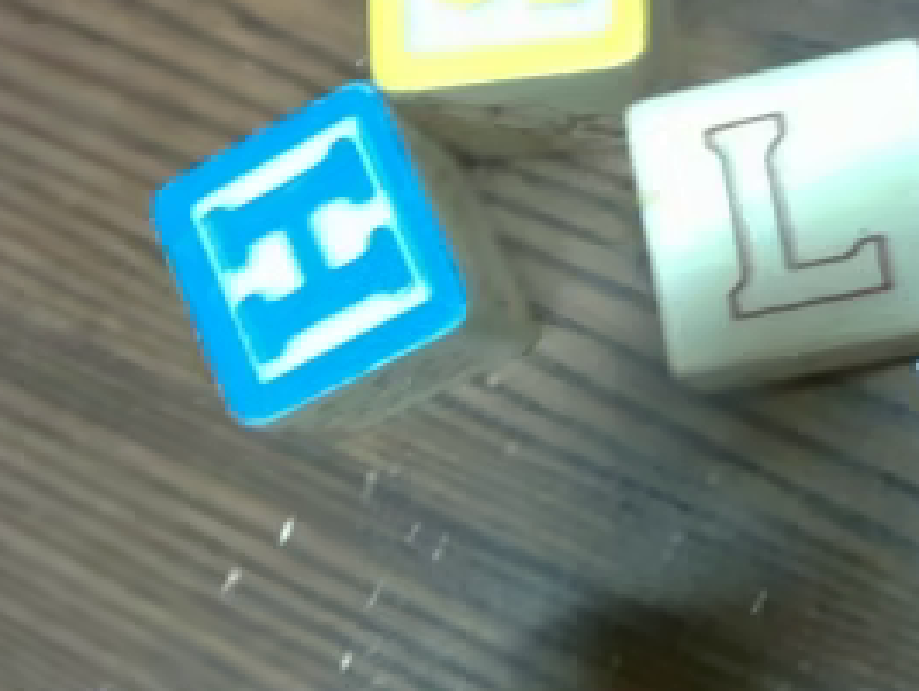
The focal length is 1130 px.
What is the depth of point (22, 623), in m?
0.165
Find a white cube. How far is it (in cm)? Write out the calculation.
Pixel: (789, 160)
Opposite edges: (771, 69), (828, 367)
Span in pixels = sqrt((828 - 771)**2 + (367 - 69)**2) = 303 px
Physical span ~ 3.1 cm
Depth = focal length * physical span / span in pixels = 1130 * 3.1 / 303 = 11.6 cm
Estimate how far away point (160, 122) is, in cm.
16.3
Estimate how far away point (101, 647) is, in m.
0.162
